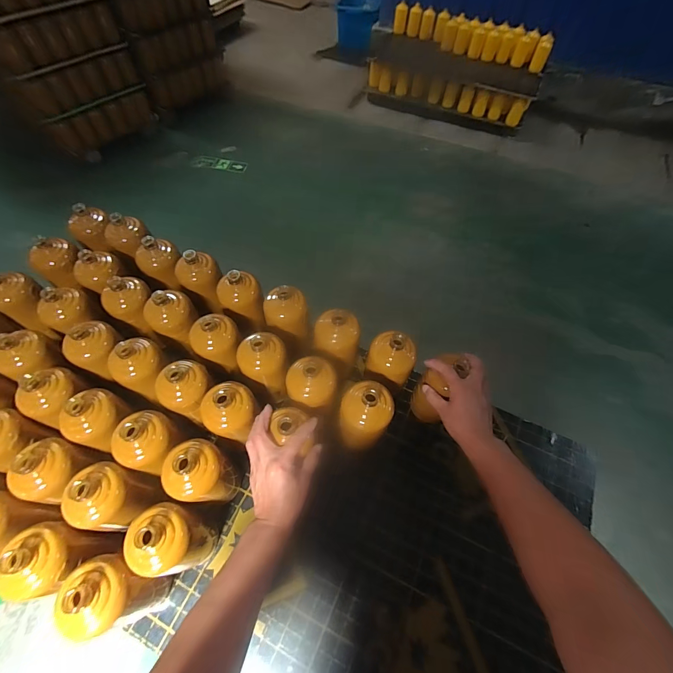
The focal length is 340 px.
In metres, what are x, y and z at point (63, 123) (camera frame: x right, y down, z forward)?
(-1.518, -1.184, 1.897)

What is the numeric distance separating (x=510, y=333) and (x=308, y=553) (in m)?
1.503

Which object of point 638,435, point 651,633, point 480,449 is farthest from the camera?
point 638,435

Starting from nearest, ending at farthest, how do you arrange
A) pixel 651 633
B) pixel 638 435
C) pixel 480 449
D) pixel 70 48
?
pixel 651 633 < pixel 480 449 < pixel 638 435 < pixel 70 48

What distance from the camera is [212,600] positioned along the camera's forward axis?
37.5 centimetres

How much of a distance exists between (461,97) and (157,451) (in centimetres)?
282.3

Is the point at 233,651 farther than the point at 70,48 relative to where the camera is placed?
No

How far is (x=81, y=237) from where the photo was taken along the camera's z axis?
716mm

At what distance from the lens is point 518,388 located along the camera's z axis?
1.670 m

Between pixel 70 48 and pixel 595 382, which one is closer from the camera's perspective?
pixel 595 382

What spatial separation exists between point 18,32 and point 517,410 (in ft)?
9.621

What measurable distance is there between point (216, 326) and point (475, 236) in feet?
5.044

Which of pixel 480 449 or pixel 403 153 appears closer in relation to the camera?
pixel 480 449

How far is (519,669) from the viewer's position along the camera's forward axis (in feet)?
1.614

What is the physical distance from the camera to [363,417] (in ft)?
1.738

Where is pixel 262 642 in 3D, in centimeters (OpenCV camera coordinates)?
(-10.8, 44.8, 50.1)

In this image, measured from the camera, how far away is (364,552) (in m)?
0.560

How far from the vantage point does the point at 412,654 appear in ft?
1.649

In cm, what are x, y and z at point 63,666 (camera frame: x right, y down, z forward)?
(-77.6, 93.8, 97.1)

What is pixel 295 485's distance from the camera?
453mm

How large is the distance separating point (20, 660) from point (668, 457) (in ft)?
7.534

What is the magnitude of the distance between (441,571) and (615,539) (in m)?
1.253

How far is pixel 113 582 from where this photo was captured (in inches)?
15.97
